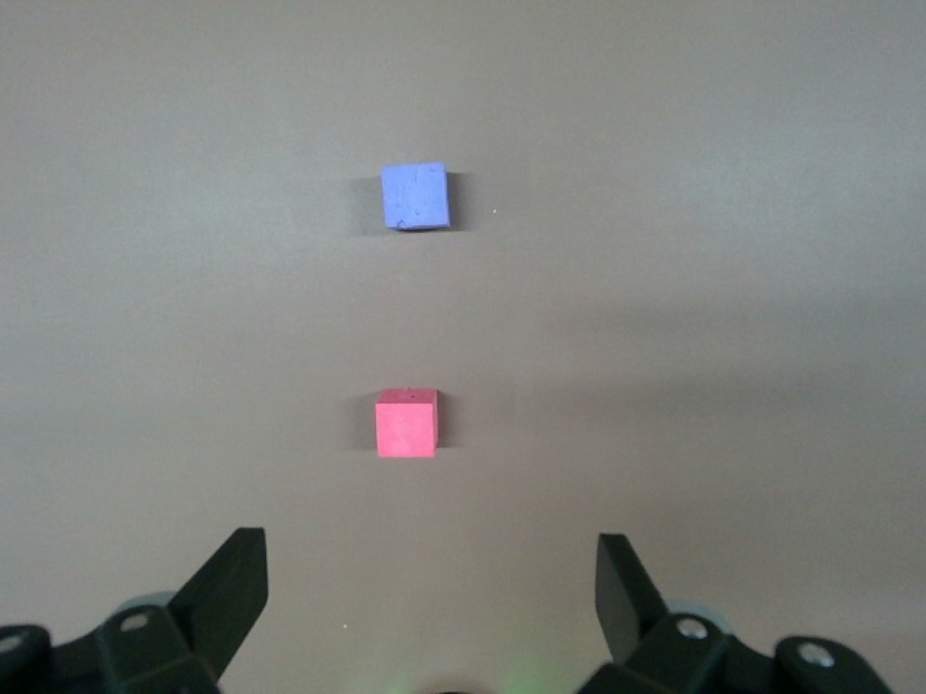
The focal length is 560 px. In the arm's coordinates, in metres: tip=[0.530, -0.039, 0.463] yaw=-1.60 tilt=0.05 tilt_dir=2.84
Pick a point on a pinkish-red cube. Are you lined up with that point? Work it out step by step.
Pinkish-red cube: pixel (407, 411)
Going straight down, the gripper lands at: (464, 351)
Error right in the image: about -0.059 m
Error up in the image: about -0.055 m
Image right, in the arm's axes = (cos(yaw), sin(yaw)) = (cos(-1.60), sin(-1.60)) = (-0.029, -1.000)
Image up, in the arm's axes = (-sin(yaw), cos(yaw)) = (1.000, -0.029)
Move = error right * image right + error up * image up = -0.059 * (-0.029, -1.000) + (-0.055) * (1.000, -0.029) = (-0.053, 0.061) m
Goal = tip + move = (0.530, -0.039) + (-0.053, 0.061) = (0.477, 0.022) m
Distance to move = sqrt((-0.053)^2 + 0.061^2) = 0.081 m
Lined up (within 0.02 m)? 0.081 >= 0.02, so no
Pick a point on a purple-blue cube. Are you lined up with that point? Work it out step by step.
Purple-blue cube: pixel (415, 203)
Going straight down, the gripper lands at: (464, 351)
Error right in the image: about -0.044 m
Error up in the image: about 0.155 m
Image right, in the arm's axes = (cos(yaw), sin(yaw)) = (cos(-1.60), sin(-1.60)) = (-0.029, -1.000)
Image up, in the arm's axes = (-sin(yaw), cos(yaw)) = (1.000, -0.029)
Move = error right * image right + error up * image up = -0.044 * (-0.029, -1.000) + 0.155 * (1.000, -0.029) = (0.156, 0.040) m
Goal = tip + move = (0.530, -0.039) + (0.156, 0.040) = (0.686, 0.001) m
Distance to move = sqrt(0.156^2 + 0.040^2) = 0.161 m
Lined up (within 0.02 m)? 0.161 >= 0.02, so no
